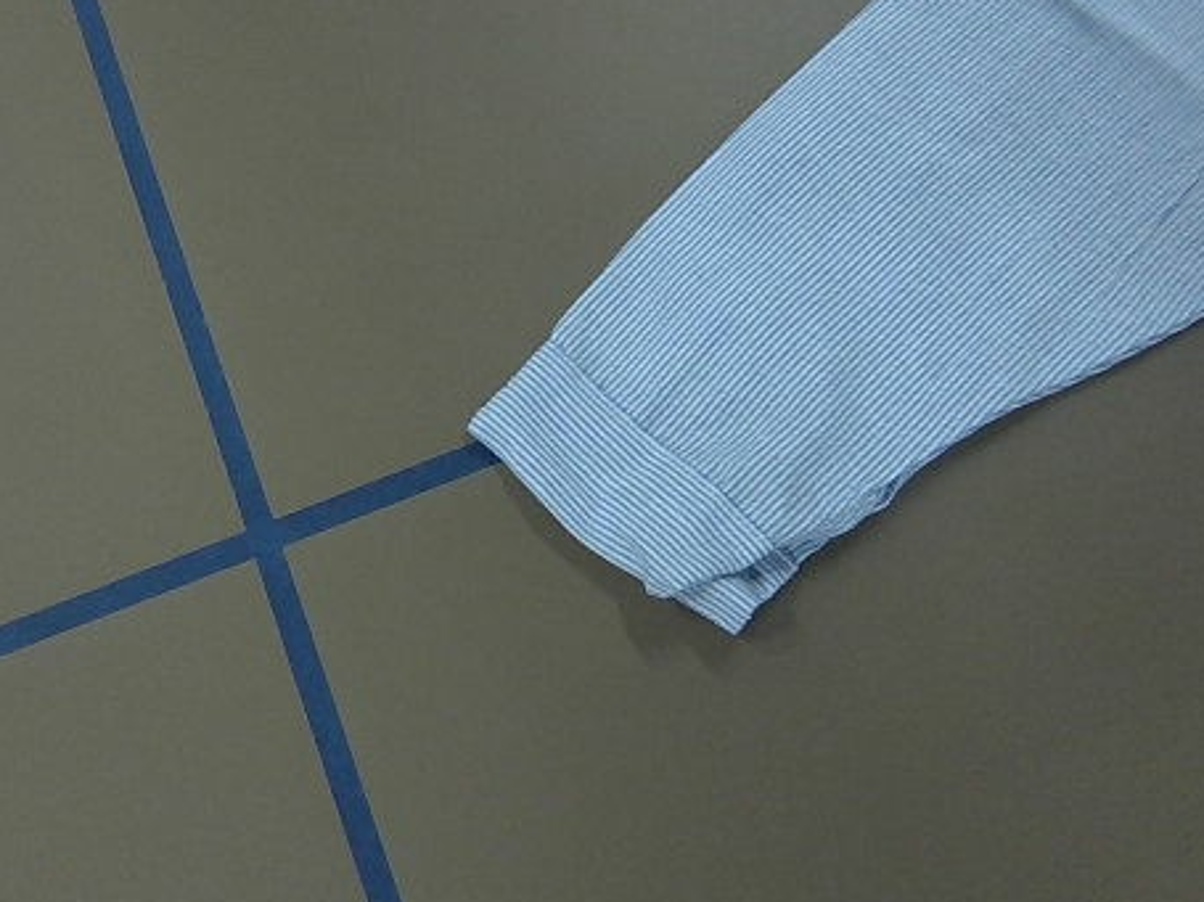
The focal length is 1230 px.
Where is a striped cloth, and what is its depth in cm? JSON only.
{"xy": [1035, 162], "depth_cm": 45.6}
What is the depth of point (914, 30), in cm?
47.3
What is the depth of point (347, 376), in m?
0.441
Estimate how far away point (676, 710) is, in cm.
40.3
